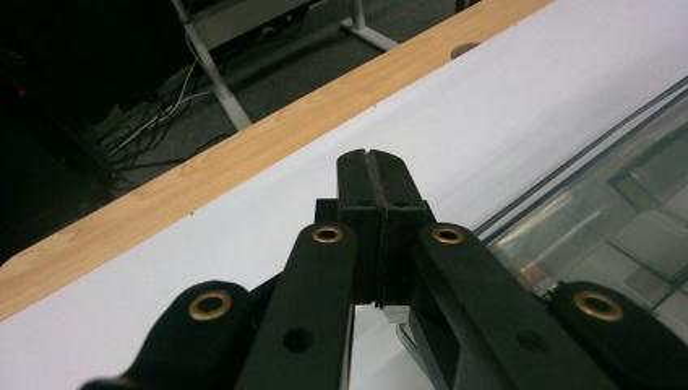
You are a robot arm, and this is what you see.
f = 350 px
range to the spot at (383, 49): 1674mm
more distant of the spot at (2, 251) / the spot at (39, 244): the spot at (2, 251)
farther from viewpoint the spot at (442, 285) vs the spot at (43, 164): the spot at (43, 164)
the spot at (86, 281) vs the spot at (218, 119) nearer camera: the spot at (86, 281)
